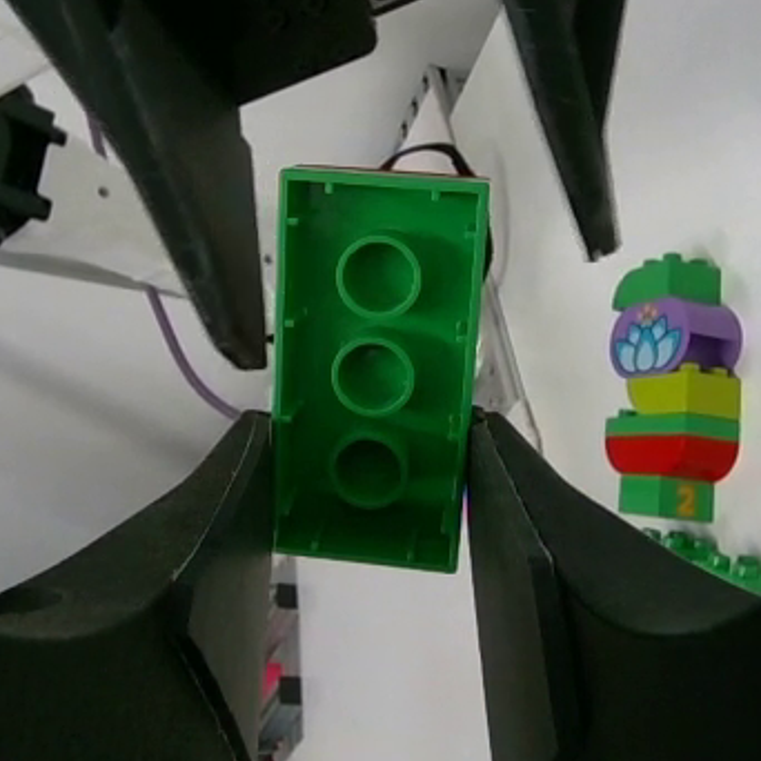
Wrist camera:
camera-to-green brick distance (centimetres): 14
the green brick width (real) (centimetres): 3
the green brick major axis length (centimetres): 6
